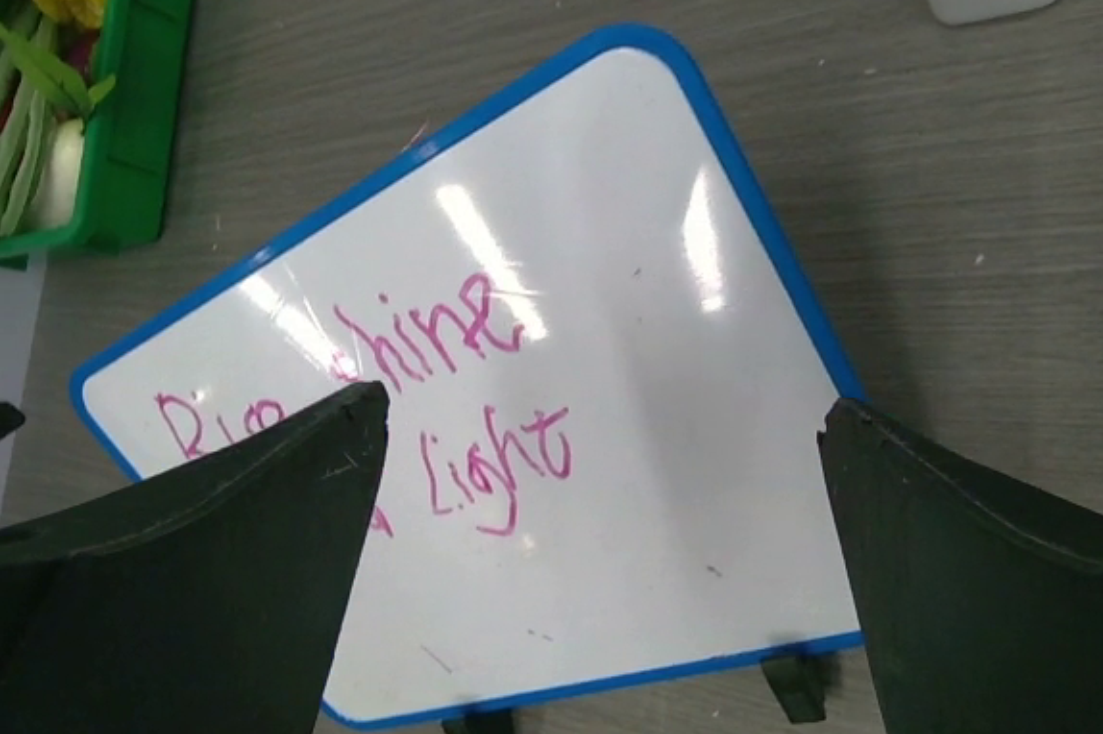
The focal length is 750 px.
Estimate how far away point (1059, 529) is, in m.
0.080
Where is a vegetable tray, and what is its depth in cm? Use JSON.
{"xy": [131, 133], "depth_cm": 53.2}
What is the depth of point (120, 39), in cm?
52.1
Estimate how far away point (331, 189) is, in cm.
46.5
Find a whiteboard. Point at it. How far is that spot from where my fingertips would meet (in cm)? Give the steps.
Where the fingertips would meet: pixel (599, 410), depth ≈ 14.9 cm
Whiteboard: pixel (575, 296), depth ≈ 22.5 cm
Forward = object depth − fingertip depth = 22.5 − 14.9 = 7.6 cm
Right of the fingertips ≈ -0.9 cm
Down from the fingertips ≈ -2.5 cm
Total distance = √(forward² + right² + down²) = √(7.6² + (-0.9)² + (-2.5)²) = 8.1 cm
